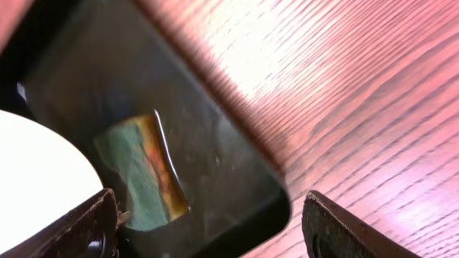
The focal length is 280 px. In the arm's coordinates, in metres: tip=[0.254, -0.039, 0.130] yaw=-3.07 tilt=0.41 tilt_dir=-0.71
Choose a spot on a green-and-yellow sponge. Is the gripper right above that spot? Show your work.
Green-and-yellow sponge: pixel (142, 174)
Where the gripper would land: (259, 123)
Gap right in the image ≈ -0.094 m
Gap up in the image ≈ -0.046 m
Image right, in the arm's axes = (cos(yaw), sin(yaw)) = (cos(-3.07), sin(-3.07)) = (-0.997, -0.072)
Image up, in the arm's axes = (-sin(yaw), cos(yaw)) = (0.072, -0.997)
Move = gap right × image right + gap up × image up = -0.094 × (-0.997, -0.072) + (-0.046) × (0.072, -0.997) = (0.090, 0.053) m
Goal = tip + move = (0.254, -0.039) + (0.090, 0.053) = (0.344, 0.014) m
Distance to move = √(0.090² + 0.053²) = 0.104 m
Lined up (within 0.02 m)? 0.104 ≥ 0.02, so no
